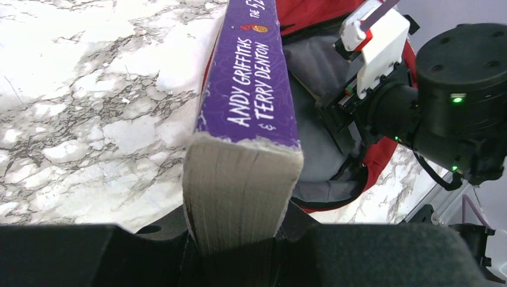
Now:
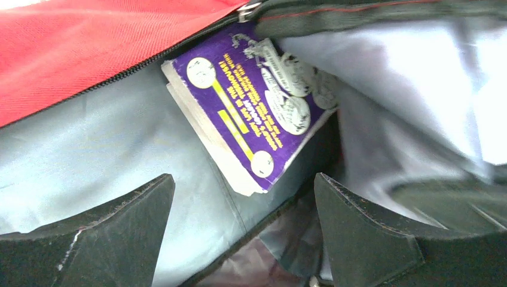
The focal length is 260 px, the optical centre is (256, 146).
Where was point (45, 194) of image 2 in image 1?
[141, 145]
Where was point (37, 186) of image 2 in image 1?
[137, 140]
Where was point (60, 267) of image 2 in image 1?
on the gripper
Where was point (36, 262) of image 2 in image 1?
on the gripper
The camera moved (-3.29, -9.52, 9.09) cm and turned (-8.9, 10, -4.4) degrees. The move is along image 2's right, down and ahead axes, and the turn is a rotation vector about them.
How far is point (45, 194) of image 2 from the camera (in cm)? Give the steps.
In image 1: (141, 145)
Lens distortion: small
Corrected for the turn = (141, 145) rotated by (8.9, -10, 4.4) degrees = (81, 90)
Shift in y = 90 - 194 = -104 px
Pixels from centre = 90 - 146 = -56 px
Depth = (focal length * move down - pixels from centre * move ahead) / shift = (260 * (-9.52) - (-56) * 9.09) / (-104) = (-2475.2 - (-509.04)) / (-104) = -1966.16 / (-104) = 18.9 cm
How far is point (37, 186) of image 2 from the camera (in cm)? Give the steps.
In image 1: (137, 140)
Lens distortion: small
Corrected for the turn = (137, 140) rotated by (8.9, -10, 4.4) degrees = (76, 84)
Shift in y = 84 - 186 = -102 px
Pixels from centre = 84 - 146 = -62 px
Depth = (focal length * move down - pixels from centre * move ahead) / shift = (260 * (-9.52) - (-62) * 9.09) / (-102) = (-2475.2 - (-563.58)) / (-102) = -1911.62 / (-102) = 18.7 cm
